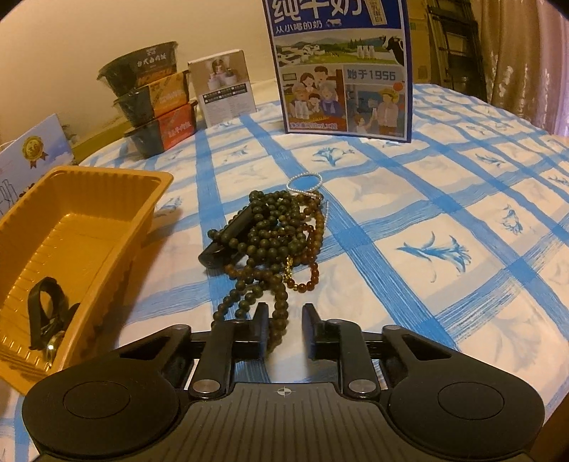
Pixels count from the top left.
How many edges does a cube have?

A cube has twelve edges.

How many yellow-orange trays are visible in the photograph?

There is one yellow-orange tray visible.

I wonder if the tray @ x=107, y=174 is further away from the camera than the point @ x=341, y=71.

No.

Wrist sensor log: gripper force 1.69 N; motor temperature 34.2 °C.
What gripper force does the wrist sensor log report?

1.69 N

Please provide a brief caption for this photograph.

Beaded strands on a checked cloth

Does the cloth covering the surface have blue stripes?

Yes, the cloth has blue stripes on a white background.

